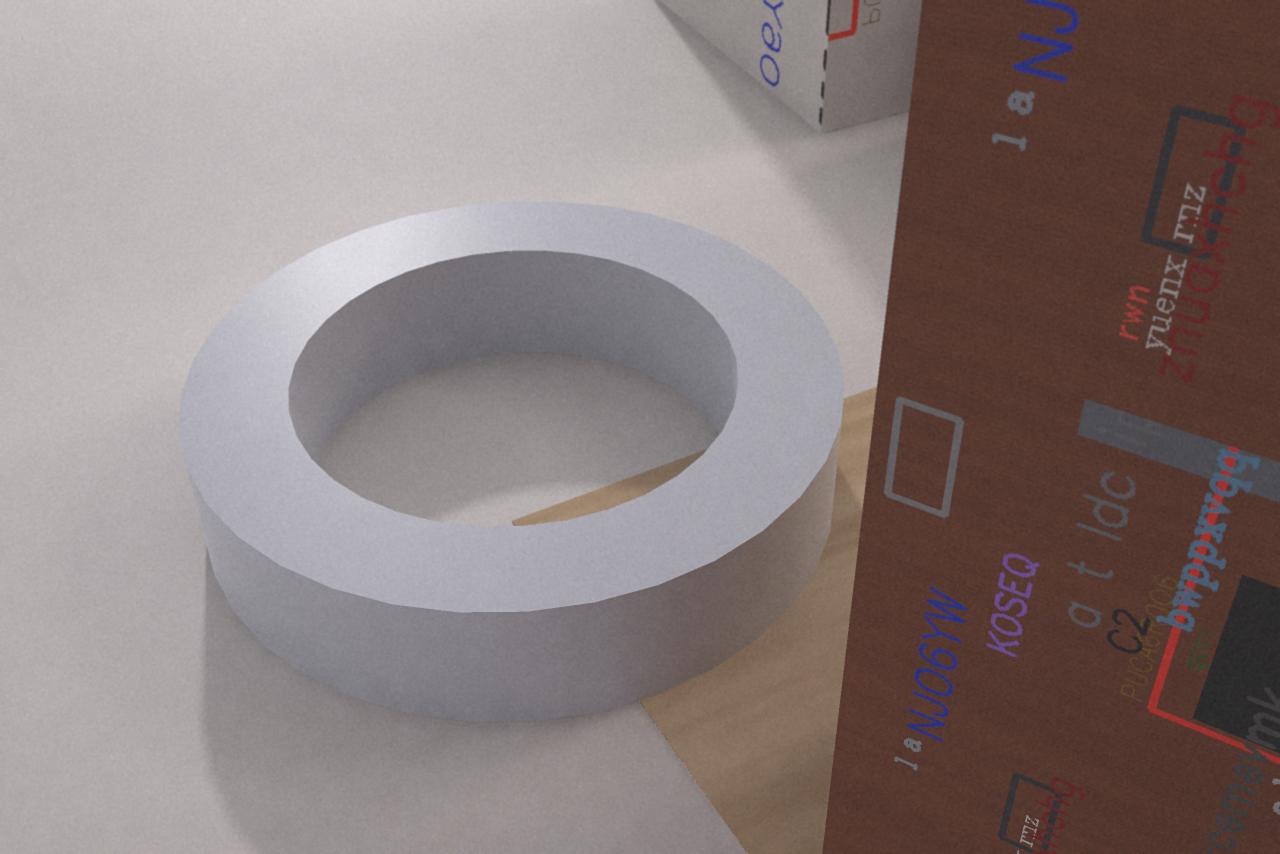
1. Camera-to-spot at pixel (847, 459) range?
27.8 centimeters
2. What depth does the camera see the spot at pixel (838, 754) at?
17.4 centimeters
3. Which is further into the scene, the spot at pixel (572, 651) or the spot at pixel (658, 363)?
the spot at pixel (658, 363)
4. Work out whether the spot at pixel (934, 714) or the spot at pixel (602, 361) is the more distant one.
the spot at pixel (602, 361)
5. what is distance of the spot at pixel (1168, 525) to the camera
13.2 centimeters
